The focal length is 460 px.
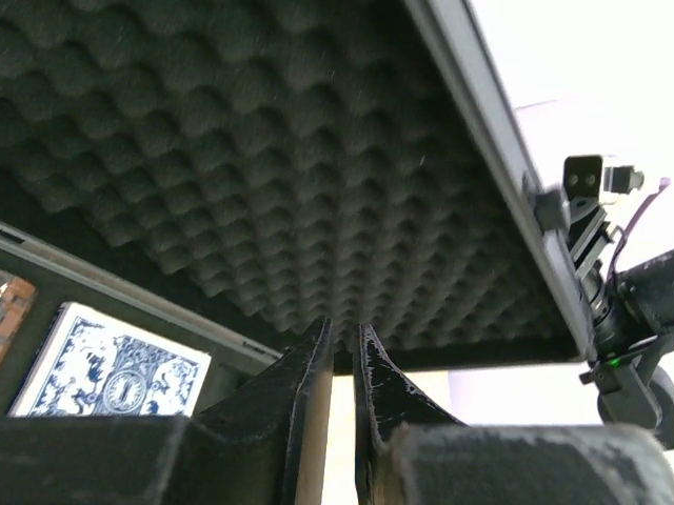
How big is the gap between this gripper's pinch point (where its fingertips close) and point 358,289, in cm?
12.8

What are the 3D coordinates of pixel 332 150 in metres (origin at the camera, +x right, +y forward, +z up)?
(-0.002, 0.186, 0.041)

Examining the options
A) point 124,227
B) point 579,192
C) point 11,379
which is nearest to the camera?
point 11,379

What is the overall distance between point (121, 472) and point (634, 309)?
1.401ft

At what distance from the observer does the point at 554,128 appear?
655mm

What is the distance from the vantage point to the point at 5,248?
0.689 feet

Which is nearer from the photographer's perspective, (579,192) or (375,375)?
(375,375)

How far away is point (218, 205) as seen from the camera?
0.743 ft

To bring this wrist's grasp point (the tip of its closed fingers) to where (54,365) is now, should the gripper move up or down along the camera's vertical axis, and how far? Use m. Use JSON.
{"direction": "down", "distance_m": 0.027}

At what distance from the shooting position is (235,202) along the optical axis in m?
0.22

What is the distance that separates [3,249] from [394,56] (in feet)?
0.62

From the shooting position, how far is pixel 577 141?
0.64 meters

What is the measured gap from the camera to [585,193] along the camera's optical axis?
0.37 meters

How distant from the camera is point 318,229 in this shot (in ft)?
0.76

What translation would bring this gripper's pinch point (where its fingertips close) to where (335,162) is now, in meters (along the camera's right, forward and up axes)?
(-0.003, 0.043, 0.063)

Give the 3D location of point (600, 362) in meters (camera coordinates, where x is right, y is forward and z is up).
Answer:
(0.231, 0.381, -0.096)

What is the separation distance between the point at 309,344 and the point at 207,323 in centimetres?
18.9

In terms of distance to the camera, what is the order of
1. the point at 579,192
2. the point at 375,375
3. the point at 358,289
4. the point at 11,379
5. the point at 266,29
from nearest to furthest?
the point at 375,375 → the point at 266,29 → the point at 11,379 → the point at 358,289 → the point at 579,192

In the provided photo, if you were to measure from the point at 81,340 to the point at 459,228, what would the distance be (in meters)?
0.19

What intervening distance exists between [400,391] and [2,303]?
185mm

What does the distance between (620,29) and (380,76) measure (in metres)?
0.57

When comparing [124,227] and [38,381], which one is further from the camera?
[124,227]

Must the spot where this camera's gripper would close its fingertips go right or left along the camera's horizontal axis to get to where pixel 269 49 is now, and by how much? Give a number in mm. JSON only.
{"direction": "left", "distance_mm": 25}

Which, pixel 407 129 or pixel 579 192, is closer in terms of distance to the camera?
pixel 407 129

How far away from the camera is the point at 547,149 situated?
0.66m

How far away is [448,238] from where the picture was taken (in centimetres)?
22.5

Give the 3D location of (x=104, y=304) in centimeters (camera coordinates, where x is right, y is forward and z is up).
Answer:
(-12.1, 24.5, -2.7)
